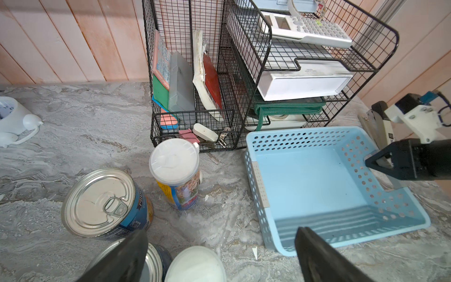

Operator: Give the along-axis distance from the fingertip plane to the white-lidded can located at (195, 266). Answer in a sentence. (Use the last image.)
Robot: That'd be 1.4 in.
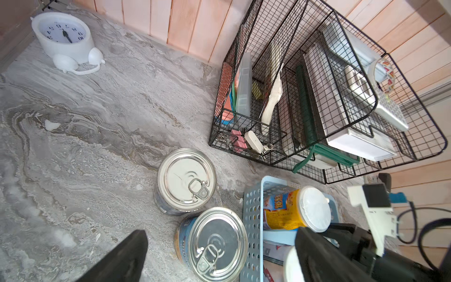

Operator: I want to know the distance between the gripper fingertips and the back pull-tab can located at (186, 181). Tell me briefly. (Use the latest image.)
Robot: Roughly 5.5 in.
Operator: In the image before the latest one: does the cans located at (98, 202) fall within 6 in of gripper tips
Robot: no
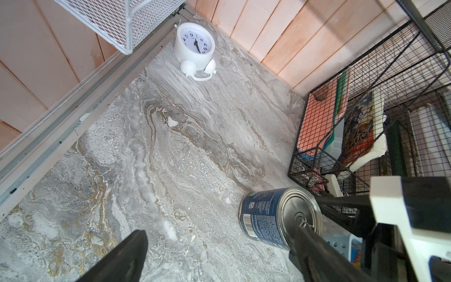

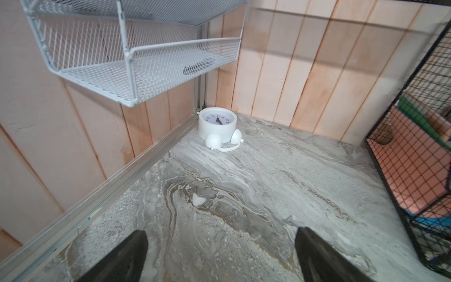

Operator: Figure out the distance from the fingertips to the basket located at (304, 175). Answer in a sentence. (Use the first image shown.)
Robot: The fingertips are 13.8 in from the basket located at (304, 175).
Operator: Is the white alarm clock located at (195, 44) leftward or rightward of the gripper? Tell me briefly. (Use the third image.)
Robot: Left, judging by the image.
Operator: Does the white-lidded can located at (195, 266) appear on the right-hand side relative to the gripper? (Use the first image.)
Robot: no
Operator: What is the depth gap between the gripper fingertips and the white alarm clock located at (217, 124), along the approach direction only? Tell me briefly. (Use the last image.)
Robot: Around 9.6 in to go.
